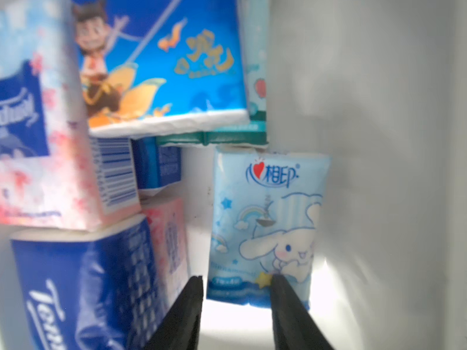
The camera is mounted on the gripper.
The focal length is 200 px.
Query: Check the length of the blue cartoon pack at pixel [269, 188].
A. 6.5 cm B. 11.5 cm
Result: A. 6.5 cm
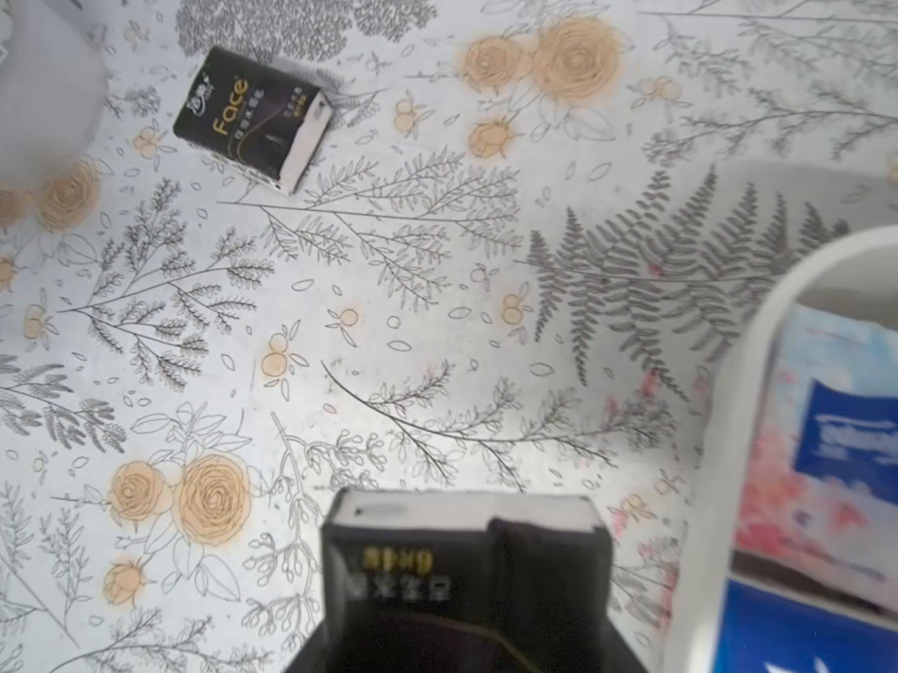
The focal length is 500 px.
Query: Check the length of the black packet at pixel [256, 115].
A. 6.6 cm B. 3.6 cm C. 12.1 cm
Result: A. 6.6 cm
